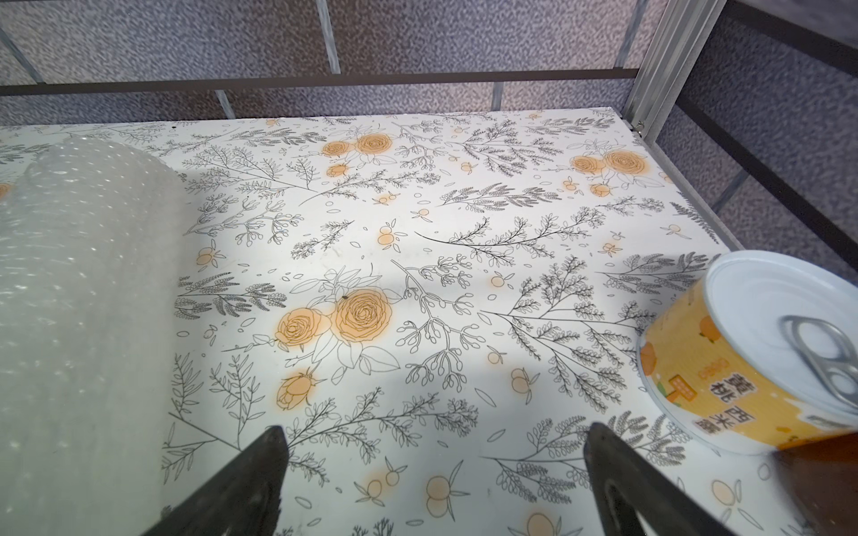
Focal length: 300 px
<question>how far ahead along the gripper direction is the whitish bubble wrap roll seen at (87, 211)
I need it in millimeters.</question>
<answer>99 mm.</answer>
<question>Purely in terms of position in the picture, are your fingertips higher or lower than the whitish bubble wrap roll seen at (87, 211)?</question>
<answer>The fingertips are lower in the picture.</answer>
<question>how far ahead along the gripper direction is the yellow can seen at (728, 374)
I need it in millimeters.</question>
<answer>36 mm.</answer>
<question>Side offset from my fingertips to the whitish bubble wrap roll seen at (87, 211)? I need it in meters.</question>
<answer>About 0.195 m left, I think.</answer>
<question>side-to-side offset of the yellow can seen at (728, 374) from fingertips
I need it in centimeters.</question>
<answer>Roughly 12.7 cm right for the yellow can seen at (728, 374).</answer>
